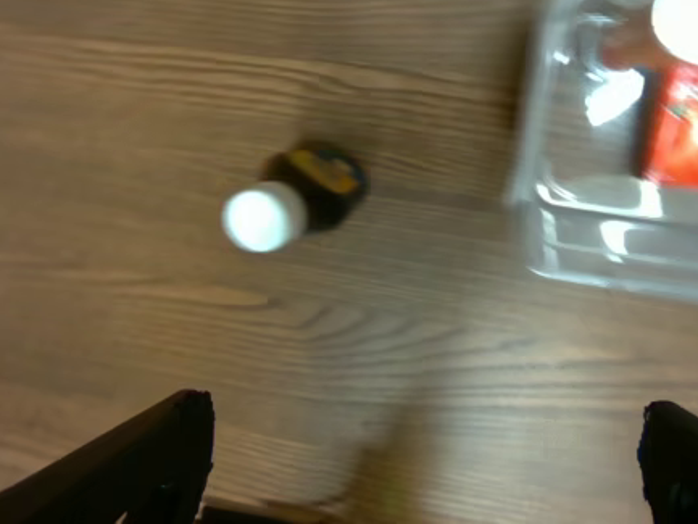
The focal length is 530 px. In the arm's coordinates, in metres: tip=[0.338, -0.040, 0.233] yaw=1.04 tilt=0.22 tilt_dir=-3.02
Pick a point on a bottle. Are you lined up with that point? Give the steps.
Bottle: at (310, 192)
Spot straight below the gripper: (475, 182)
Error right in the picture ~ -0.079 m
Error up in the picture ~ 0.006 m
Picture right, in the arm's axes = (cos(yaw), sin(yaw)) = (cos(1.04), sin(1.04)) = (0.506, 0.862)
Picture up, in the arm's axes = (-sin(yaw), cos(yaw)) = (-0.862, 0.506)
Move = error right * picture right + error up * picture up = -0.079 * (0.506, 0.862) + 0.006 * (-0.862, 0.506) = (-0.045, -0.065) m
Goal = tip + move = (0.338, -0.040) + (-0.045, -0.065) = (0.293, -0.105) m
Length of the move = sqrt((-0.045)**2 + (-0.065)**2) = 0.079 m
Lined up (within 0.02 m)? 0.079 >= 0.02, so no
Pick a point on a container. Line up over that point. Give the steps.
Container: at (618, 232)
Spot straight below the gripper: (475, 182)
Error right in the picture ~ 0.089 m
Error up in the picture ~ -0.028 m
Picture right, in the arm's axes = (cos(yaw), sin(yaw)) = (cos(1.04), sin(1.04)) = (0.506, 0.862)
Picture up, in the arm's axes = (-sin(yaw), cos(yaw)) = (-0.862, 0.506)
Move = error right * picture right + error up * picture up = 0.089 * (0.506, 0.862) + (-0.028) * (-0.862, 0.506) = (0.069, 0.063) m
Goal = tip + move = (0.338, -0.040) + (0.069, 0.063) = (0.407, 0.023) m
Length of the move = sqrt(0.069**2 + 0.063**2) = 0.093 m
Lined up already (within 0.02 m)? 0.093 >= 0.02, so no
